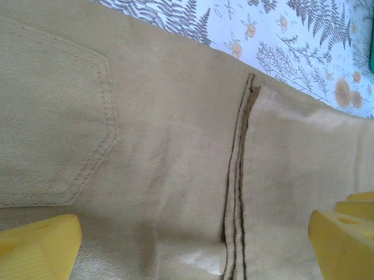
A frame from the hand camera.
For the jaws to reach the pocket at (52,116), they need to travel 0.100 m to the left, 0.016 m up and 0.083 m forward.
